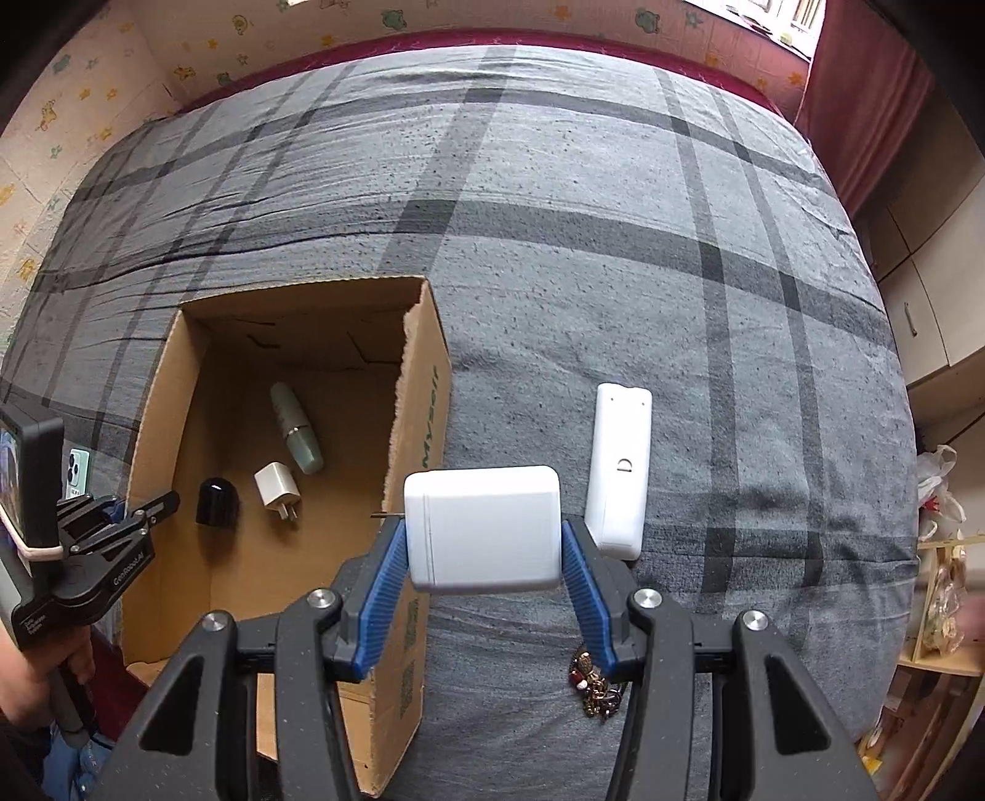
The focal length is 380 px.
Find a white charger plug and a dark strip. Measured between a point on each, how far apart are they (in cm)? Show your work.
White charger plug: at (480, 529), depth ≈ 11.1 cm
Dark strip: at (719, 538), depth ≈ 25.3 cm
Difference in the image plane ≈ 19.7 cm
Depth difference = 25.3 − 11.1 = 14.2 cm
Straight-line distance = √(difference in the image plane² + depth difference²) = √(19.7² + 14.2²) = 24.3 cm
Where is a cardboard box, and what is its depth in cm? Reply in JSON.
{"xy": [361, 352], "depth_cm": 28.4}
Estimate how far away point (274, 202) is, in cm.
38.8
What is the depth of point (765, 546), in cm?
24.6
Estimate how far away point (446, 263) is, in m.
0.331
